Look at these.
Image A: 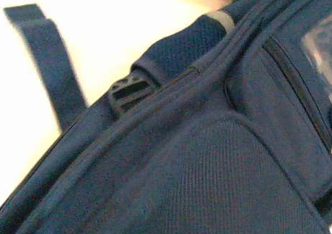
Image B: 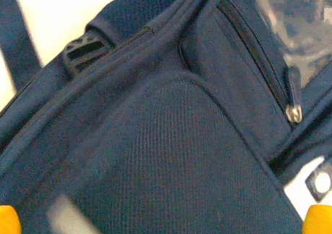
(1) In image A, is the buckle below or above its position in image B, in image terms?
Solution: below
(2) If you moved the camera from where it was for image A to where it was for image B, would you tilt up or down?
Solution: down
